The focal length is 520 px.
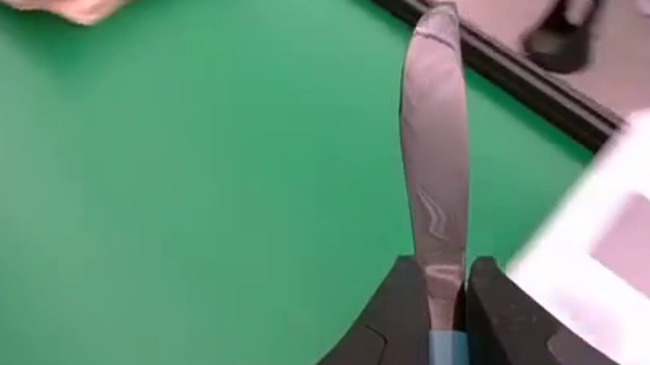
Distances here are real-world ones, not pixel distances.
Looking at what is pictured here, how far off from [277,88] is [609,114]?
222mm

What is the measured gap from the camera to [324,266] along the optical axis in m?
0.27

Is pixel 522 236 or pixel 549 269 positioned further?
pixel 522 236

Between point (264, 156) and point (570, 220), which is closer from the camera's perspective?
point (570, 220)

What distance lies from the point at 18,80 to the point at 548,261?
1.084 feet

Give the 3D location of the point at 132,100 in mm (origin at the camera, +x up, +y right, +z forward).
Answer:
(51, -119, 341)

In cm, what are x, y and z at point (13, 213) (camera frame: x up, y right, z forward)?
(-1.6, -15.8, 28.7)

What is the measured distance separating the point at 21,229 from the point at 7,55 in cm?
14.2

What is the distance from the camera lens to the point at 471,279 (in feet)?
0.29

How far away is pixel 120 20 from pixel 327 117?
0.559 feet

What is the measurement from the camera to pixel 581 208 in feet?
0.80

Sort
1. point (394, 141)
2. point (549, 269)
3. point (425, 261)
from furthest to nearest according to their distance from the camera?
point (394, 141) → point (549, 269) → point (425, 261)

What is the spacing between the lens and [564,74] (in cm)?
171.7

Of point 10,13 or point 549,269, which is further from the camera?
point 10,13

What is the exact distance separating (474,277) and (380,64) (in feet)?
0.99

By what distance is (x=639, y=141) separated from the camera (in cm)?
27.9

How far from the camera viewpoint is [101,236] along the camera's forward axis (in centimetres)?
28.0

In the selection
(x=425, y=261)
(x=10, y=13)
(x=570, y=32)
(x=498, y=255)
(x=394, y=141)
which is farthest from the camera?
(x=570, y=32)

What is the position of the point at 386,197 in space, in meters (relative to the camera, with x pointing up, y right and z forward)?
(-0.009, 0.037, 0.300)

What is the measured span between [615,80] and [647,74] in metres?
0.15

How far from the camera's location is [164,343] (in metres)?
0.24

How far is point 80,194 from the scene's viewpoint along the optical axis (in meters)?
0.29

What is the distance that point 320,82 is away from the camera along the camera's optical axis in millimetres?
358
